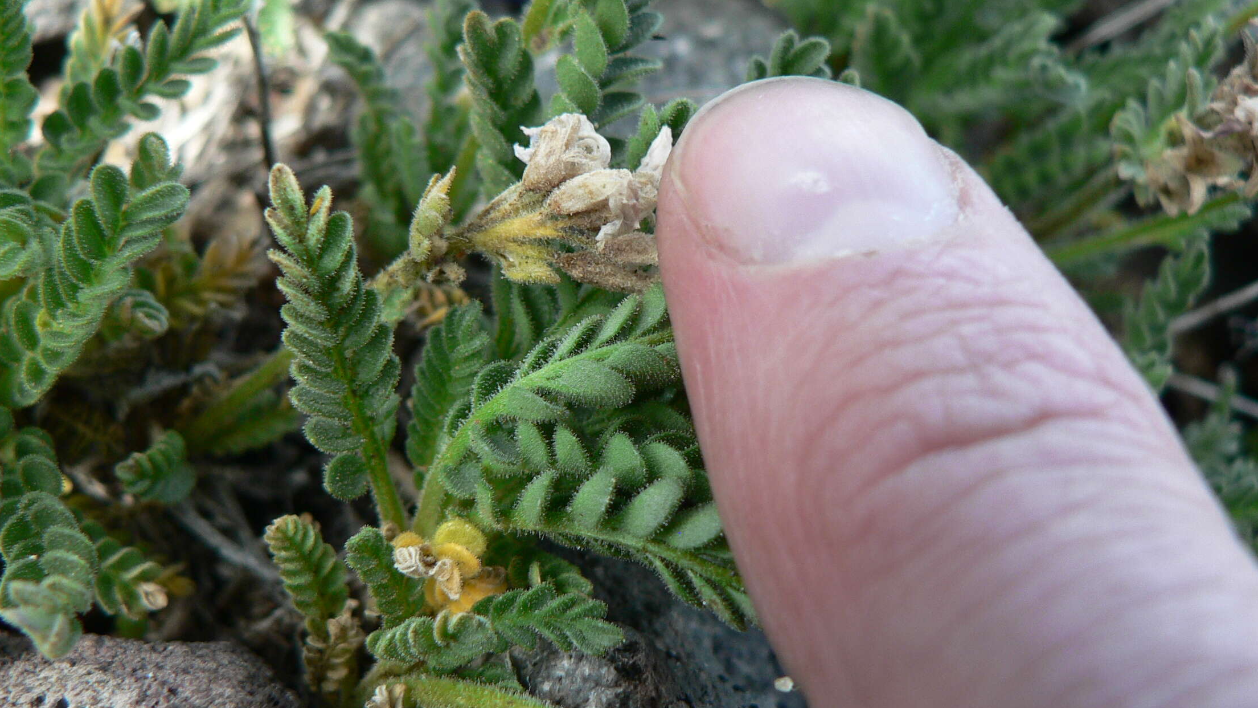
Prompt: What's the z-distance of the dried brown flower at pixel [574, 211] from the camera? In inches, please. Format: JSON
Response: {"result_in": 3.1}

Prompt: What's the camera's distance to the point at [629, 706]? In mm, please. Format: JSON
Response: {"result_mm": 83}

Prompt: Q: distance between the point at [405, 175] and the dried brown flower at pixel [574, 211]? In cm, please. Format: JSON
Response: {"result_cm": 2.8}

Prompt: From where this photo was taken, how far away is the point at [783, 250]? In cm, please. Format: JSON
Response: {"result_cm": 7.4}

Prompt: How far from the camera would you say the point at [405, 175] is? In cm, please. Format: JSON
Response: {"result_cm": 10.3}

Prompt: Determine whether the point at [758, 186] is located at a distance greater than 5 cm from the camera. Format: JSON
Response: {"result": true}

